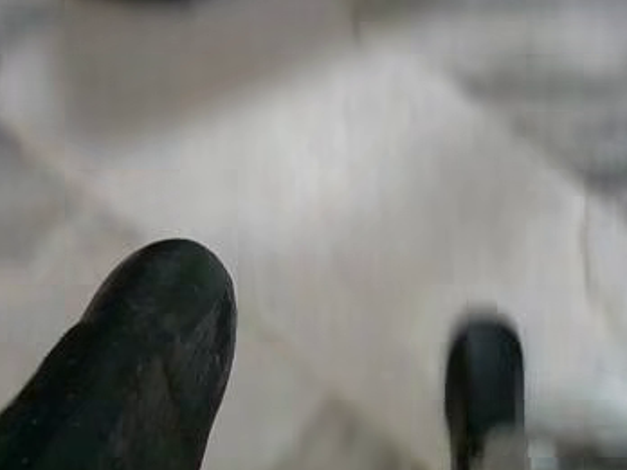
Prompt: Of the spot at pixel column 71, row 371 and the spot at pixel column 613, row 26, which sits deeper in the scene?
Response: My answer is the spot at pixel column 613, row 26.

Prompt: what is distance of the spot at pixel column 608, row 330 to the camera
Response: It's 62.8 cm away.

Prompt: Work out how far the spot at pixel column 411, row 78 is from the spot at pixel column 13, row 180.
Response: Estimated: 36.8 cm.

